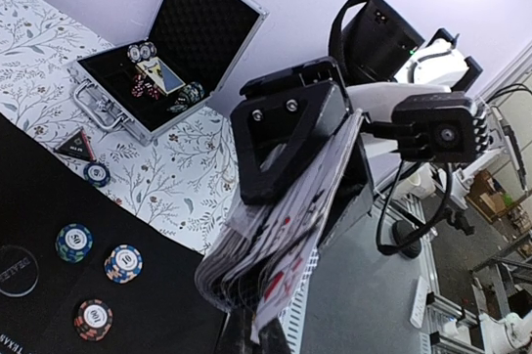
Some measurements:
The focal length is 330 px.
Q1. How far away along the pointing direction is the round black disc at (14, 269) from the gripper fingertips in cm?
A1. About 14.5 centimeters.

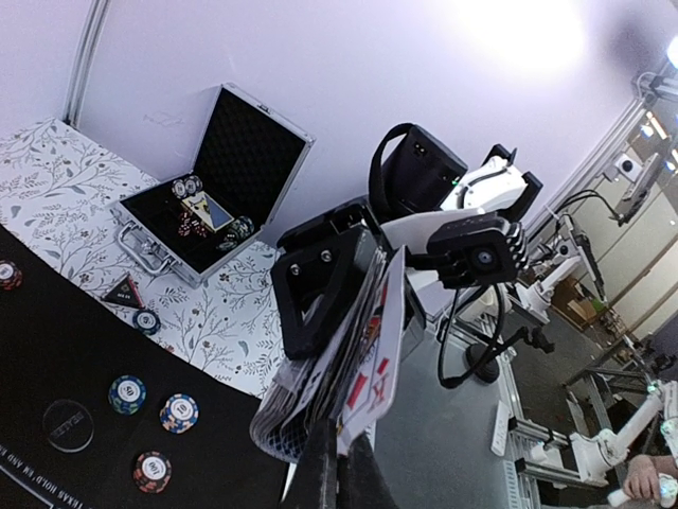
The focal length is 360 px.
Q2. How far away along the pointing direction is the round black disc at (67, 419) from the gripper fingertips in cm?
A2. About 11.9 centimeters.

